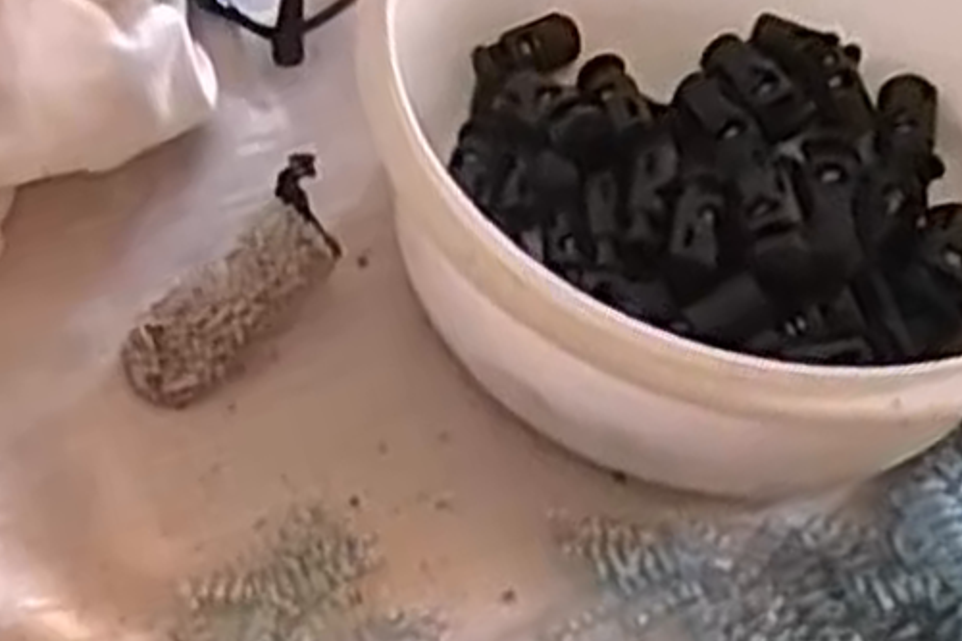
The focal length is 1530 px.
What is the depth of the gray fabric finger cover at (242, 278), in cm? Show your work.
Edges: (316, 165), (122, 374)
Actual size ~ 6.5 cm
Size in pixels = sqrt((316 - 122)**2 + (374 - 165)**2) = 285 px
Depth = focal length * actual size / size in pixels = 1530 * 6.5 / 285 = 34.9 cm
